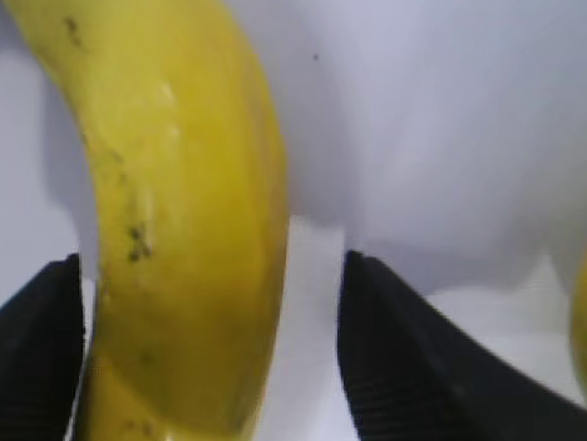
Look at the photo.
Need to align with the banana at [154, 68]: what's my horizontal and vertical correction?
Left 0.008 metres, up 0.049 metres
